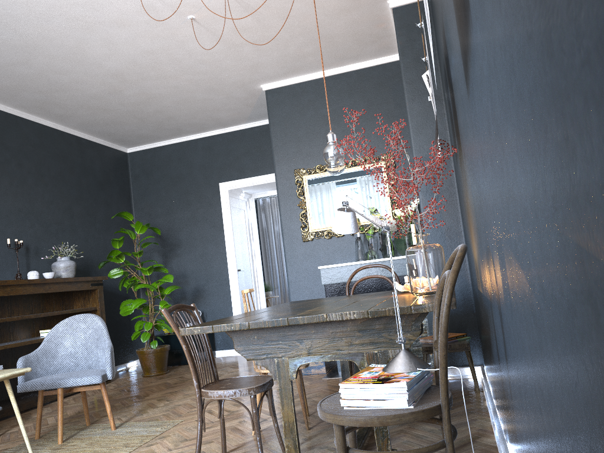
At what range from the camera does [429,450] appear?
1.52 metres

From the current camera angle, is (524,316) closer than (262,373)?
Yes

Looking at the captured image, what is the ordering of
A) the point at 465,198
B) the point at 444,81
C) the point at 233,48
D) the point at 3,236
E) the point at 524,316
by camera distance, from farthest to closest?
1. the point at 3,236
2. the point at 233,48
3. the point at 444,81
4. the point at 465,198
5. the point at 524,316

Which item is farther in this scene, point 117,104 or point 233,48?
point 117,104

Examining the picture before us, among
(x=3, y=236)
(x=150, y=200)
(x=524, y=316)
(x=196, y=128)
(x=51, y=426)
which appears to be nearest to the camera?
(x=524, y=316)

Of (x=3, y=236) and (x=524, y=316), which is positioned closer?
(x=524, y=316)

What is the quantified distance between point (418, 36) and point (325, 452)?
3.17 metres

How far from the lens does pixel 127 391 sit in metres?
5.07

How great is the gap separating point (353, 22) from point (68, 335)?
11.2ft

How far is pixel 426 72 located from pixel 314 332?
197 centimetres

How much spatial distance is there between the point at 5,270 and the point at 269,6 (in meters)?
3.56

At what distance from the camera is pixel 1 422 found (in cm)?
430

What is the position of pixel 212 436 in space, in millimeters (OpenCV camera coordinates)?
(-538, 1211, 3146)

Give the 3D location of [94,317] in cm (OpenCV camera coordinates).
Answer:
(-153, 61, 386)

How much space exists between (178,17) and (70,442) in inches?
124

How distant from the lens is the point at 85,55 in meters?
4.50

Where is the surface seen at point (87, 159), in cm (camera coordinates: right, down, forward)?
(-269, -94, 654)

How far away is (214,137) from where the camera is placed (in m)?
7.06

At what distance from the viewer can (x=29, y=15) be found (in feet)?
12.4

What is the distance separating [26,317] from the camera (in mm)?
4793

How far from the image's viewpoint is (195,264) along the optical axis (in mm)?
7043

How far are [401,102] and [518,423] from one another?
416 cm

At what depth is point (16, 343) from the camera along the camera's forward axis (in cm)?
464
